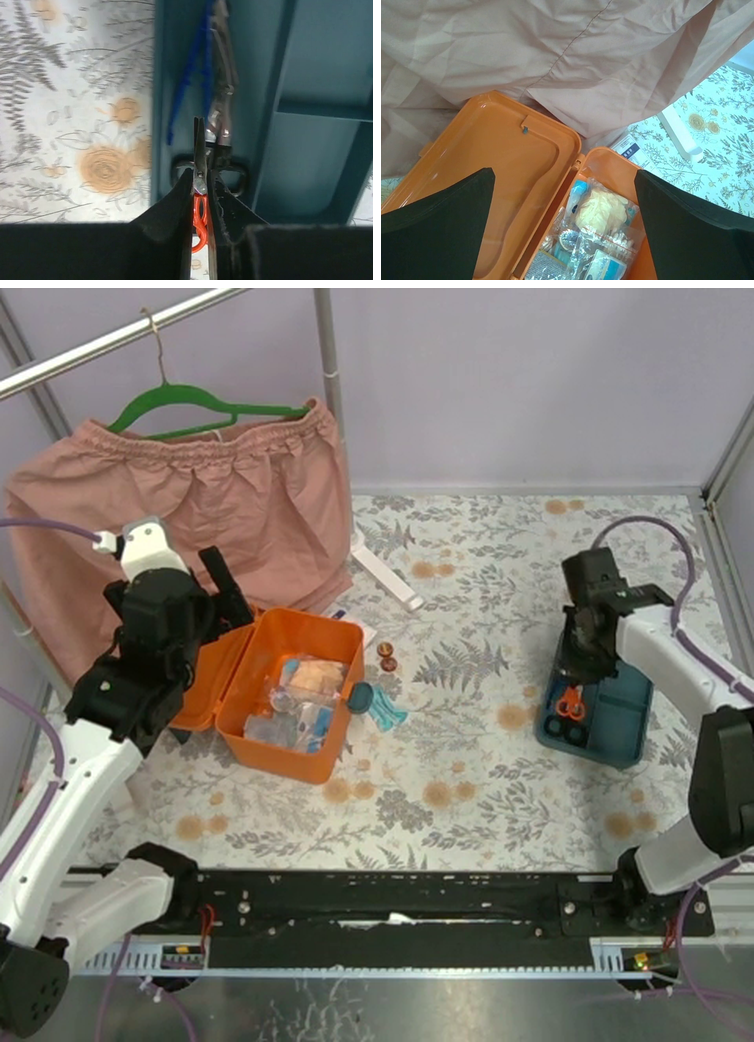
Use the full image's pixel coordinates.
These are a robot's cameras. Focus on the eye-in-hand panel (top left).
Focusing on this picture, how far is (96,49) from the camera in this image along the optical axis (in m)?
0.192

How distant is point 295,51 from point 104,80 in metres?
0.131

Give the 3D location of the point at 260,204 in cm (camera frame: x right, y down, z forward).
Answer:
(6.4, 5.5, 24.3)

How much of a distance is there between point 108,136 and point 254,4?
0.453 ft

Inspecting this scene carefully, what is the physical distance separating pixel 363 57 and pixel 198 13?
0.114m

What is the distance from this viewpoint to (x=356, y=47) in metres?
0.182

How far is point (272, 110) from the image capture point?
0.183 metres

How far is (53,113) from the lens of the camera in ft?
0.702

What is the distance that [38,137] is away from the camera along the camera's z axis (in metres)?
0.223

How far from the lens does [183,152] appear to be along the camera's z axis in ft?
0.733

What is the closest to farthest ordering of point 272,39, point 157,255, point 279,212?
point 157,255 → point 272,39 → point 279,212

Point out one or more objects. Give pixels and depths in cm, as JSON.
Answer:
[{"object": "tray", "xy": [329, 77], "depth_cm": 19.1}]

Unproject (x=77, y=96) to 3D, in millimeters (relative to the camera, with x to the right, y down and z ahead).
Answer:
(-78, -31, 207)

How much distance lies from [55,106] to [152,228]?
168mm

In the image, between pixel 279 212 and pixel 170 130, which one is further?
pixel 279 212

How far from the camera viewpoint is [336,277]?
0.029m

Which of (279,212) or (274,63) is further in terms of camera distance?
(279,212)

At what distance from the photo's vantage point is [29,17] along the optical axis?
18.5cm
